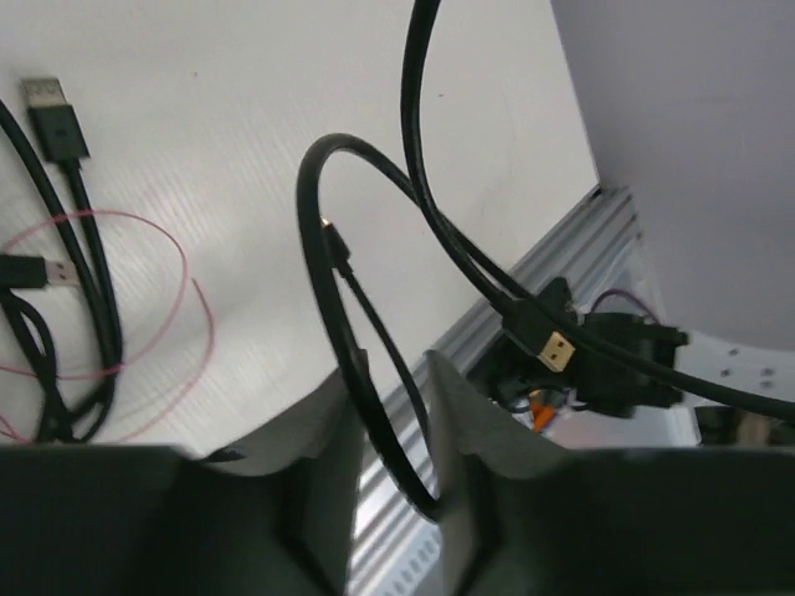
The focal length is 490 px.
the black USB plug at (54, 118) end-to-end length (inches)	1.6
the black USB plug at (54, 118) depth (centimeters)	24.1
